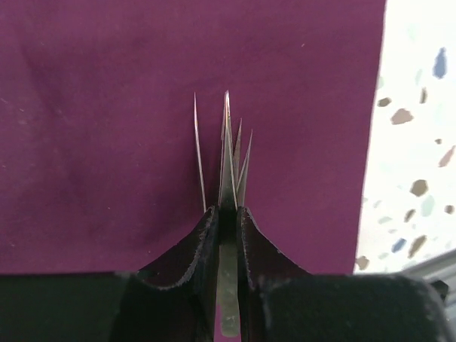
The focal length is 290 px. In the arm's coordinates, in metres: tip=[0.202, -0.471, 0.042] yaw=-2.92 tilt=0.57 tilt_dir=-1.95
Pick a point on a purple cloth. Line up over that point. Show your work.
Purple cloth: pixel (106, 59)
Spot straight below the gripper: (229, 212)
Offset right in the picture ~ -0.047 m
Offset up in the picture ~ 0.072 m
Picture right, in the arm's axes = (cos(yaw), sin(yaw)) = (cos(-2.92), sin(-2.92)) = (-0.976, -0.220)
Picture up, in the arm's axes = (-sin(yaw), cos(yaw)) = (0.220, -0.976)
Move = offset right * picture right + offset up * picture up = -0.047 * (-0.976, -0.220) + 0.072 * (0.220, -0.976) = (0.062, -0.060) m
New position = tip + move = (0.202, -0.471) + (0.062, -0.060) = (0.264, -0.531) m
Distance to move = sqrt(0.062**2 + (-0.060)**2) = 0.086 m
Already lined up (within 0.02 m)? 0.086 >= 0.02, so no
